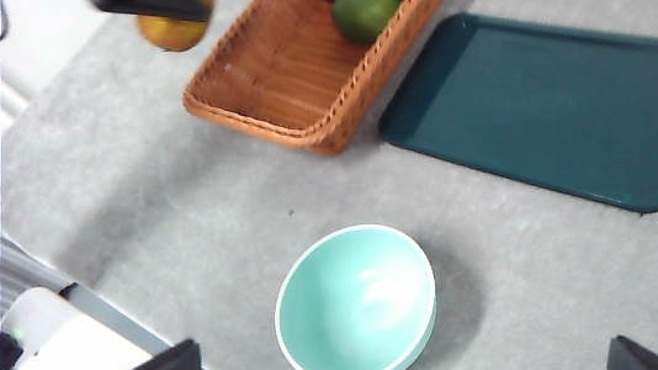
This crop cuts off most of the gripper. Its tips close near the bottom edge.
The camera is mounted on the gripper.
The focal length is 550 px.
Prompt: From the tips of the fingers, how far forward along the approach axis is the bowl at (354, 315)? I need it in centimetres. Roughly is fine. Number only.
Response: 28

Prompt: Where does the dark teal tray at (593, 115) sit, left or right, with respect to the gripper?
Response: right

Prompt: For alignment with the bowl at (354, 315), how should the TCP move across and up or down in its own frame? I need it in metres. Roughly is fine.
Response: left 0.04; down 0.15

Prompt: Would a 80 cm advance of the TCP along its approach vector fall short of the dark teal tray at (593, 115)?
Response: no

